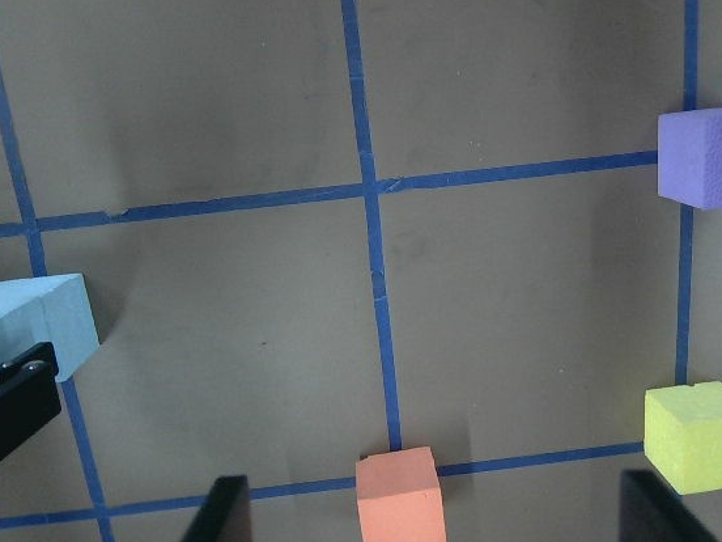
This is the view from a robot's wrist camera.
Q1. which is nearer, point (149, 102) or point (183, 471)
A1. Point (149, 102), by the look of it.

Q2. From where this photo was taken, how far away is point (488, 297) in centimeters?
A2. 46.2 cm or so.

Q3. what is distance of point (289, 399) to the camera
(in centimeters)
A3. I'd estimate 48.1 cm.

